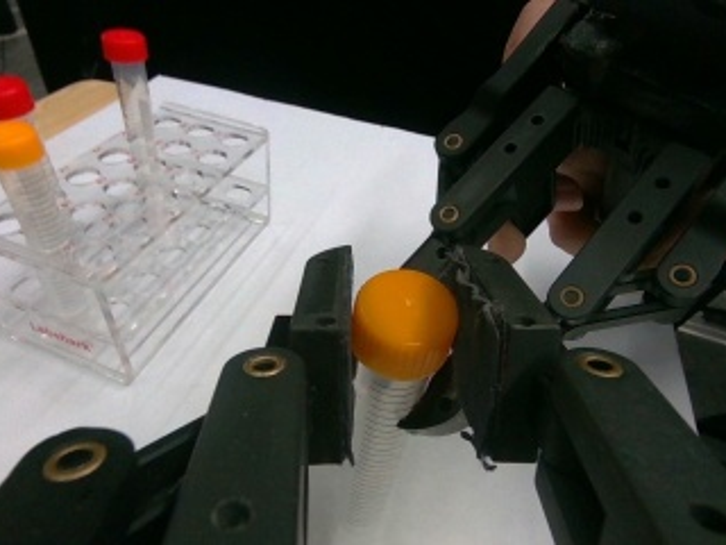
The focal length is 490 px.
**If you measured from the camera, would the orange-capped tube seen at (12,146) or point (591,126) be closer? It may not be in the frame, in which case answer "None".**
Point (591,126).

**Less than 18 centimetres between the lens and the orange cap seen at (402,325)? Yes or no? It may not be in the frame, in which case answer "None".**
Yes.

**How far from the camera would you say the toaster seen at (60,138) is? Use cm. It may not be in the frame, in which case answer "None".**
None

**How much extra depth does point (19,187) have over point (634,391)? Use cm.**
~12.8 centimetres.

